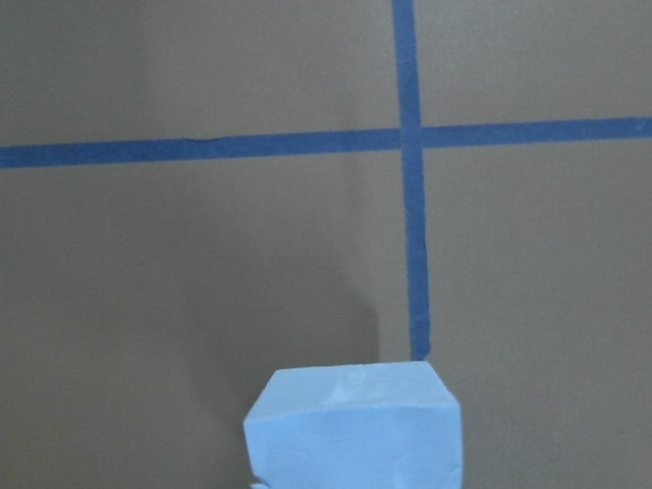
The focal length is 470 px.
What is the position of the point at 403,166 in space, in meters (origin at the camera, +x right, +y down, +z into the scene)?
(0.036, -0.037, 0.220)

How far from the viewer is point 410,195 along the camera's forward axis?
0.220 metres

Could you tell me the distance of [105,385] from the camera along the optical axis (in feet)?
0.718

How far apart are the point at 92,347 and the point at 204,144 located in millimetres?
107

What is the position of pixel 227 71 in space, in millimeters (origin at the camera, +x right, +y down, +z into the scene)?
(-45, -80, 217)

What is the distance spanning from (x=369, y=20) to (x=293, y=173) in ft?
0.258

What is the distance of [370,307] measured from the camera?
0.221 meters

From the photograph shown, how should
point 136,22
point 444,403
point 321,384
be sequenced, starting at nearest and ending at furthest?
point 444,403 → point 321,384 → point 136,22

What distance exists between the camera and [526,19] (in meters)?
0.220

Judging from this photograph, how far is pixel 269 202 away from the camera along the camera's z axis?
0.219 metres

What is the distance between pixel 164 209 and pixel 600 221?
0.669 feet

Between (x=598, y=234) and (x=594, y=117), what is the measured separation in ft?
0.181

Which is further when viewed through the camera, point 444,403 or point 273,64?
point 273,64

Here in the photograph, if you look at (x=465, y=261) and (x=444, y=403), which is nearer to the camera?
(x=444, y=403)

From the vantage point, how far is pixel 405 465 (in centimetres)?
13.5

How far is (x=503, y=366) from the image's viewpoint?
0.732ft

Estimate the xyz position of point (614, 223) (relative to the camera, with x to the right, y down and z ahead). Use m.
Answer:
(0.137, -0.011, 0.223)

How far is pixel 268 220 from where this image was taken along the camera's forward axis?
21.9 centimetres

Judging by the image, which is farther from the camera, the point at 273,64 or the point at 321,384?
the point at 273,64

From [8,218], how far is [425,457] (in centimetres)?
20.5

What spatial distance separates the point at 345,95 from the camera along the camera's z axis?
219mm

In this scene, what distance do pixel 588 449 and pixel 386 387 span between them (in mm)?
140

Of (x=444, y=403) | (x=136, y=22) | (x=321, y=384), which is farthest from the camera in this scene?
(x=136, y=22)
